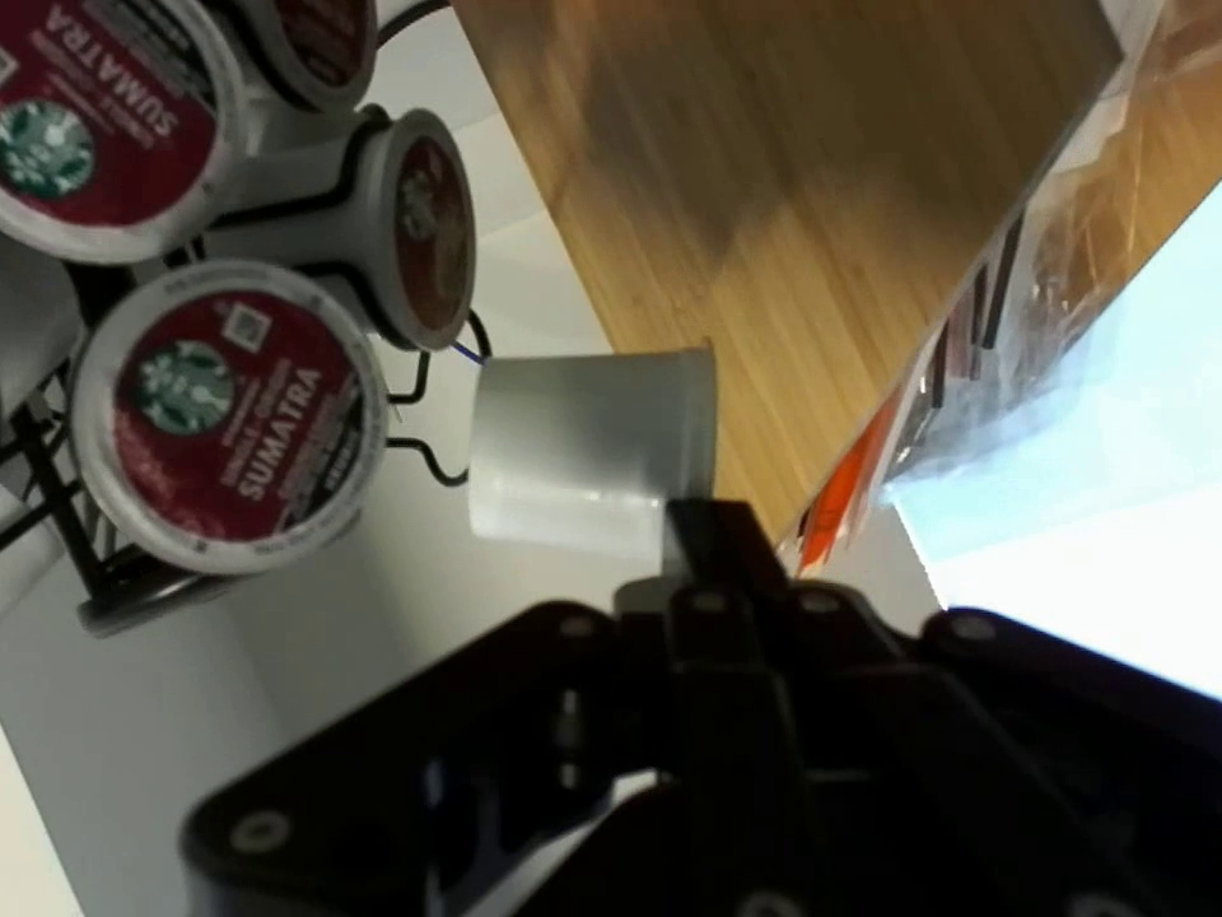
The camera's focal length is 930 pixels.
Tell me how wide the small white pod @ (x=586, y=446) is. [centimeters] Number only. 5
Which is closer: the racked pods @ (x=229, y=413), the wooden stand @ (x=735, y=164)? racked pods
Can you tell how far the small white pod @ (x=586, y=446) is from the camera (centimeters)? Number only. 18
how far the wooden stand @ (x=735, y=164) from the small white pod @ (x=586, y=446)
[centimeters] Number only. 13
